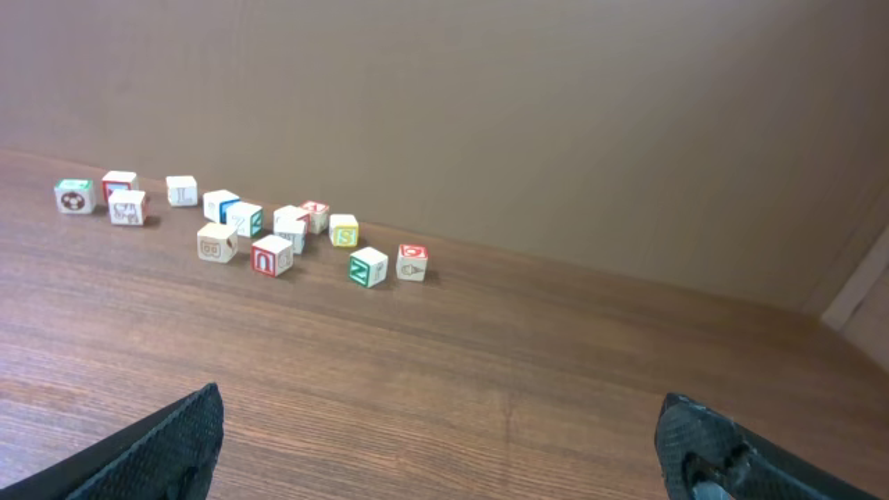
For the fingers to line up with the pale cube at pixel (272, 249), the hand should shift 17.1 centimetres to the left.
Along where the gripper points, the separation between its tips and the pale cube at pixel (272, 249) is 33.8 centimetres.
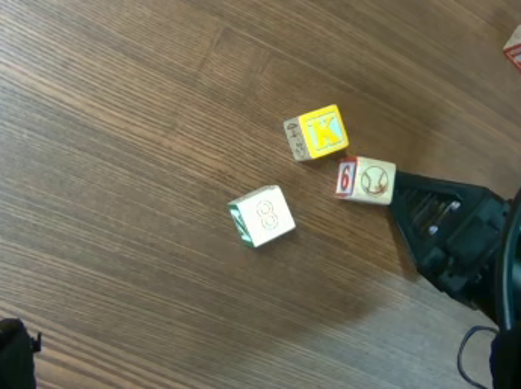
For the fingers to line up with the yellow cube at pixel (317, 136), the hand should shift 3.0 centimetres to the right.
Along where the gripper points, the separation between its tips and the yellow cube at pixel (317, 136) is 22.9 centimetres.
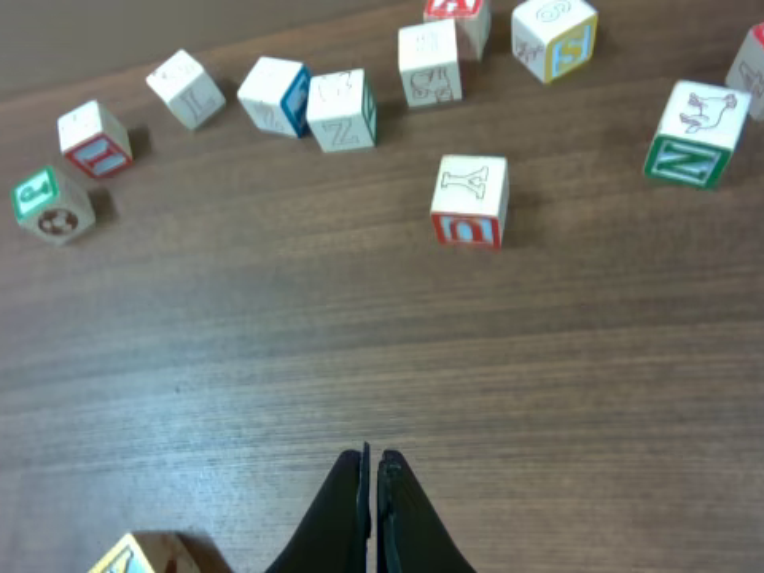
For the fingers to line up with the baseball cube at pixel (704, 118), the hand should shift 13.6 centimetres to the right.
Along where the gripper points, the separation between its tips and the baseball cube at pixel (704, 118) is 15.1 centimetres.
